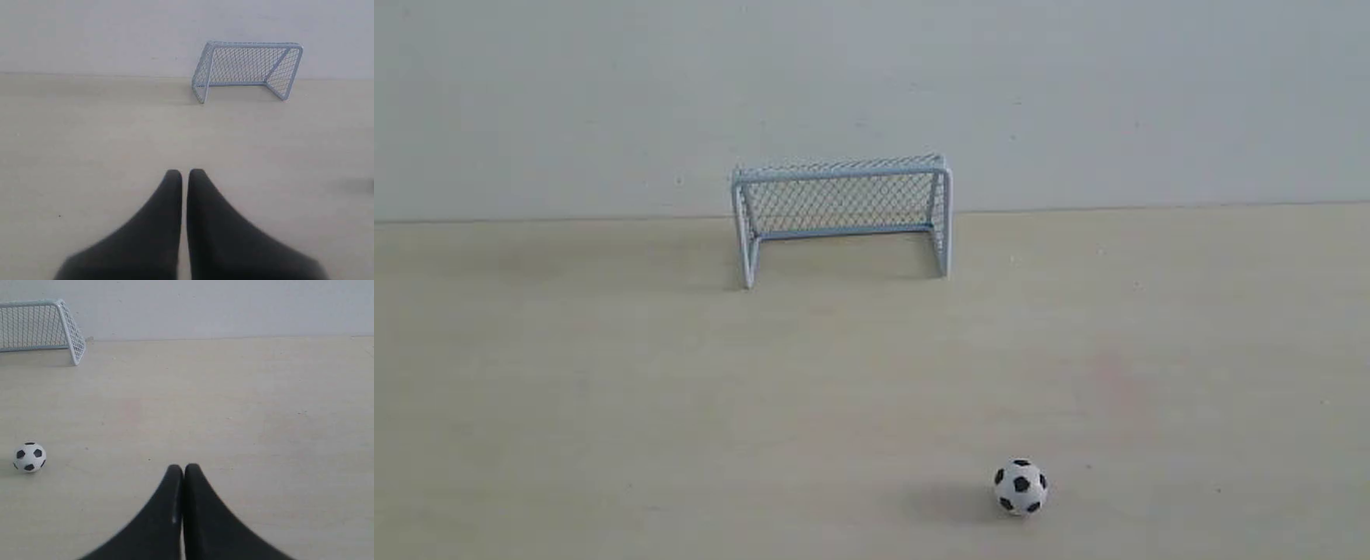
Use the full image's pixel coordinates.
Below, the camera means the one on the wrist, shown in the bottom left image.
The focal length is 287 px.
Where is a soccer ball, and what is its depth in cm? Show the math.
Pixel: (29, 457)
Endpoints: (29, 442), (29, 472)
Apparent size = 472 − 442 = 30 px
True size ≈ 3.6 cm
Depth = focal length × true size ÷ apparent size = 287 × 3.6 ÷ 30 = 34.4 cm
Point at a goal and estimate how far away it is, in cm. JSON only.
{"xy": [41, 330], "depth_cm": 62.3}
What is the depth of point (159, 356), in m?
0.597
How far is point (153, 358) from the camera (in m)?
0.593
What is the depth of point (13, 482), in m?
0.339
